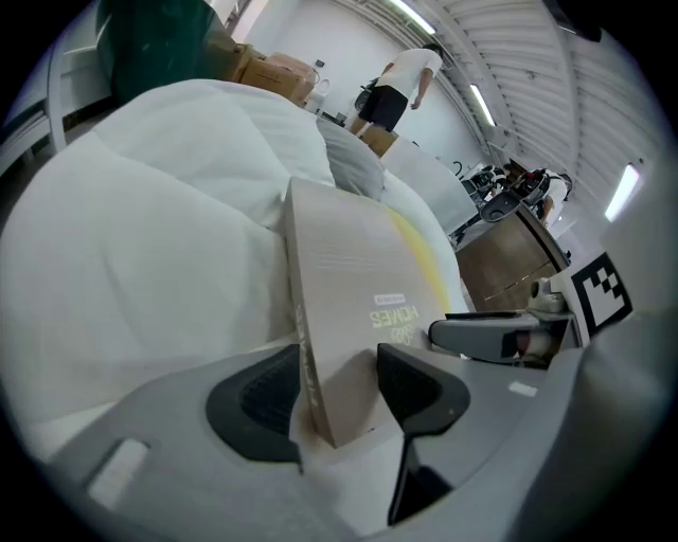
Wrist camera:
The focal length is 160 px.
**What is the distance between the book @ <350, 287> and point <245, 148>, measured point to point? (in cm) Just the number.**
25.1

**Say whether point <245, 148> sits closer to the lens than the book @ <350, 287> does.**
no

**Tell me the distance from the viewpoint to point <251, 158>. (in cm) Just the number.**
19.0

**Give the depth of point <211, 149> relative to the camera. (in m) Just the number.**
0.147

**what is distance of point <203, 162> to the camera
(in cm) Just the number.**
14.0

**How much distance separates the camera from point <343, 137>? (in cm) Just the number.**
36.3

